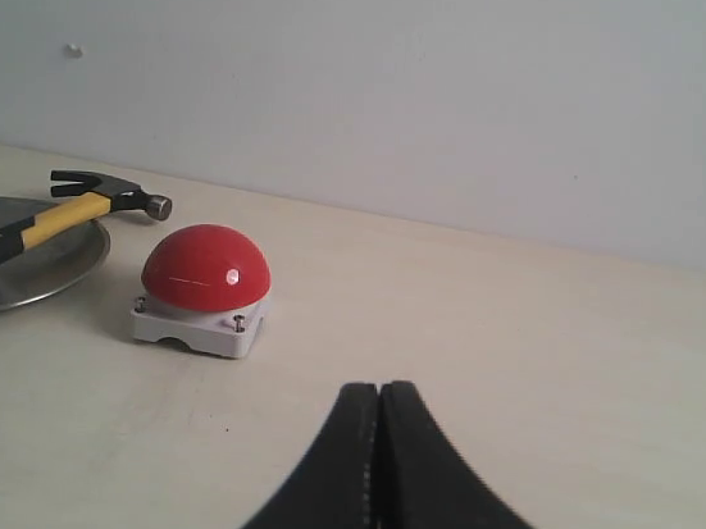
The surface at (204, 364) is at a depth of 44.3 centimetres.
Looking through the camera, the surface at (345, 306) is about 53.1 centimetres away.
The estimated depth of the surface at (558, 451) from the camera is 40.9 centimetres.
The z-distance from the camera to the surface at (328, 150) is 69.4 centimetres.
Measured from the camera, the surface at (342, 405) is 10.5 centimetres away.
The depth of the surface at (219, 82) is 67.8 centimetres.
